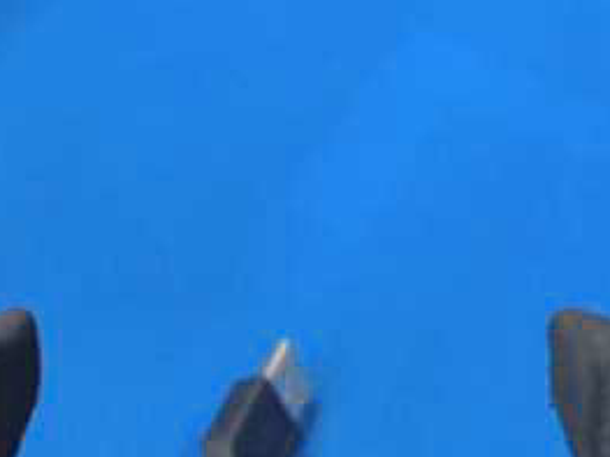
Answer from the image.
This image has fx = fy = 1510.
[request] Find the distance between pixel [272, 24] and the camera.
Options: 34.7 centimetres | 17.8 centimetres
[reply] 34.7 centimetres
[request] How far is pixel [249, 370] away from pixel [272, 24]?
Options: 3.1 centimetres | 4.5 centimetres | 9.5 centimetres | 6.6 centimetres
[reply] 9.5 centimetres
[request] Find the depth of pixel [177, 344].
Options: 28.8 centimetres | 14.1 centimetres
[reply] 28.8 centimetres
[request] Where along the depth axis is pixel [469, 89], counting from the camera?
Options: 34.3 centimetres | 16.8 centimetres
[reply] 34.3 centimetres
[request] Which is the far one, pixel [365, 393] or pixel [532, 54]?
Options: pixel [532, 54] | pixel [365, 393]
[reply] pixel [532, 54]
